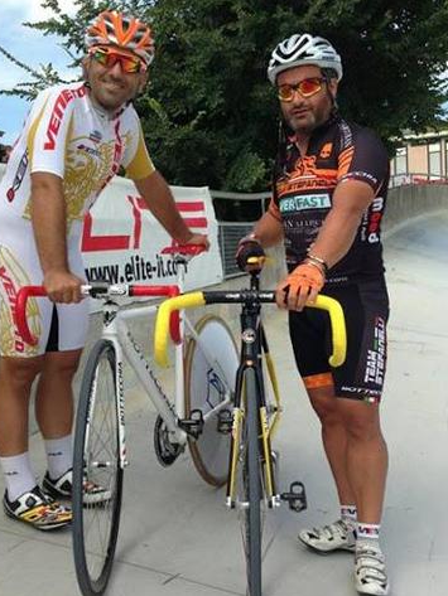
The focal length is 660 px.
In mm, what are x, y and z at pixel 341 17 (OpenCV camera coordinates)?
(1544, -3700, 8679)

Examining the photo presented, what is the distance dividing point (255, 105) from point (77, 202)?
6.98 meters

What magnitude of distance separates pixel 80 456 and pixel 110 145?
1.29 meters

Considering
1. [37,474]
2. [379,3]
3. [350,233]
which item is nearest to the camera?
[350,233]

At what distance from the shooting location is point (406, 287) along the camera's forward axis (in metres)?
8.79

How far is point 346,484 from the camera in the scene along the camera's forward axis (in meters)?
2.62

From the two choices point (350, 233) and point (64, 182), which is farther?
point (64, 182)

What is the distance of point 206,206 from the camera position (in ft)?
20.8

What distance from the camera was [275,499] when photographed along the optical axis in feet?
7.25

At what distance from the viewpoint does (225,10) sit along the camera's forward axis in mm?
9337

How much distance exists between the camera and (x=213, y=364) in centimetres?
310

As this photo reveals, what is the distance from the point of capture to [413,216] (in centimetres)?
1819

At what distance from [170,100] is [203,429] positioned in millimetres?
7366

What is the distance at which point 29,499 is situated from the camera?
9.19 ft

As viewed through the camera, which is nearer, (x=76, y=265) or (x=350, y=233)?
(x=350, y=233)

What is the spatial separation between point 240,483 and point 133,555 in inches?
25.8

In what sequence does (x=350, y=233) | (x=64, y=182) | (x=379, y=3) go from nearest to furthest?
(x=350, y=233) → (x=64, y=182) → (x=379, y=3)

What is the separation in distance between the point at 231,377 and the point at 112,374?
0.91 metres

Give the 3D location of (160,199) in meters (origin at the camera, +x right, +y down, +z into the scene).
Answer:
(-0.31, -0.48, 3.20)

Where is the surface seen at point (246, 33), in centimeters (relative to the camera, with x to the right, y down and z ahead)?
(30, -353, 881)

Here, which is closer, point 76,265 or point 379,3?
point 76,265

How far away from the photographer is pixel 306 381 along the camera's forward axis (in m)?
2.62

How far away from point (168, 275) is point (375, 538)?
3.48m
